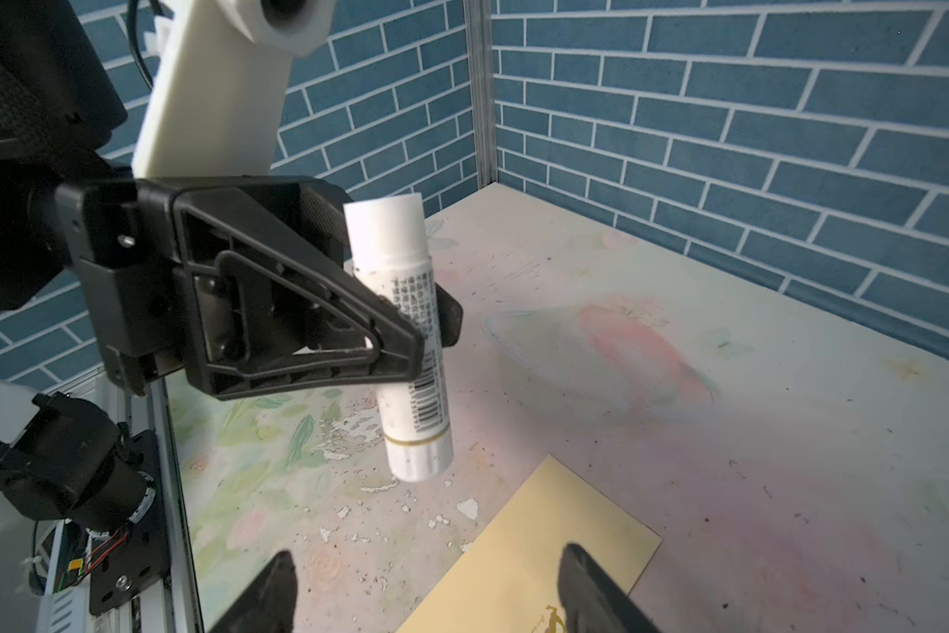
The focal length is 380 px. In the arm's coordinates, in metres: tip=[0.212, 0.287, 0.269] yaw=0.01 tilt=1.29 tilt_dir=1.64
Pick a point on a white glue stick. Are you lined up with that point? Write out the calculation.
White glue stick: pixel (414, 417)
Going straight down, the gripper lands: below the image
Offset right in the image ≈ -0.001 m
Offset up in the image ≈ 0.040 m
Image right, in the arm's axes = (cos(yaw), sin(yaw)) = (cos(0.01), sin(0.01)) = (1.000, 0.010)
Image up, in the arm's axes = (-sin(yaw), cos(yaw)) = (-0.010, 1.000)
Move = offset right × image right + offset up × image up = -0.001 × (1.000, 0.010) + 0.040 × (-0.010, 1.000) = (-0.001, 0.040) m
New position = tip + move = (0.212, 0.287) + (-0.001, 0.040) = (0.211, 0.327) m
Distance to move = √((-0.001)² + 0.040²) = 0.040 m
Lined up (within 0.02 m)? 0.040 ≥ 0.02, so no
